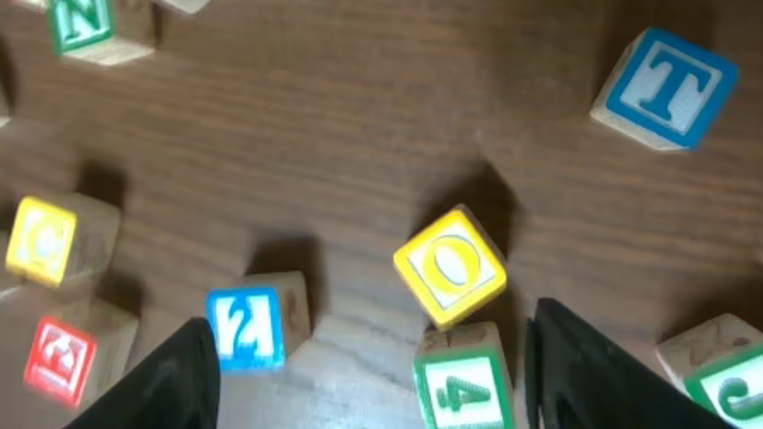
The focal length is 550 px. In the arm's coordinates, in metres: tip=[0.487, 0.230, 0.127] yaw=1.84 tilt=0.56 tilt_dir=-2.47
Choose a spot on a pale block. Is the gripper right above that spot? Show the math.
Pale block: at (84, 337)
Going straight down, the gripper lands at: (427, 280)
Gap right in the picture ≈ -0.142 m
Gap up in the picture ≈ -0.029 m
Picture right, in the arm's axes = (cos(yaw), sin(yaw)) = (cos(1.84), sin(1.84)) = (-0.266, 0.964)
Picture up, in the arm's axes = (-sin(yaw), cos(yaw)) = (-0.964, -0.266)
Move = gap right × picture right + gap up × picture up = -0.142 × (-0.266, 0.964) + (-0.029) × (-0.964, -0.266) = (0.066, -0.129) m
New position = tip + move = (0.487, 0.230) + (0.066, -0.129) = (0.553, 0.101) m
Distance to move = √(0.066² + (-0.129)²) = 0.145 m
Lined up (within 0.02 m)? 0.145 ≥ 0.02, so no
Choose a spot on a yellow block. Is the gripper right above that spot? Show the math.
Yellow block: at (452, 269)
Going straight down, the gripper lands at: (427, 280)
Gap right in the picture ≈ 0.008 m
Gap up in the picture ≈ 0.004 m
Picture right, in the arm's axes = (cos(yaw), sin(yaw)) = (cos(1.84), sin(1.84)) = (-0.266, 0.964)
Picture up, in the arm's axes = (-sin(yaw), cos(yaw)) = (-0.964, -0.266)
Move = gap right × picture right + gap up × picture up = 0.008 × (-0.266, 0.964) + 0.004 × (-0.964, -0.266) = (-0.006, 0.007) m
New position = tip + move = (0.487, 0.230) + (-0.006, 0.007) = (0.481, 0.237) m
Distance to move = √((-0.006)² + 0.007²) = 0.009 m
Lined up (within 0.02 m)? 0.009 < 0.02, so yes
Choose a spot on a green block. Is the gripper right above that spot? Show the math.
Green block: at (462, 387)
Going straight down, the gripper lands at: (427, 280)
Gap right in the picture ≈ 0.011 m
Gap up in the picture ≈ -0.036 m
Picture right, in the arm's axes = (cos(yaw), sin(yaw)) = (cos(1.84), sin(1.84)) = (-0.266, 0.964)
Picture up, in the arm's axes = (-sin(yaw), cos(yaw)) = (-0.964, -0.266)
Move = gap right × picture right + gap up × picture up = 0.011 × (-0.266, 0.964) + (-0.036) × (-0.964, -0.266) = (0.032, 0.020) m
New position = tip + move = (0.487, 0.230) + (0.032, 0.020) = (0.519, 0.250) m
Distance to move = √(0.032² + 0.020²) = 0.038 m
Lined up (within 0.02 m)? 0.038 ≥ 0.02, so no
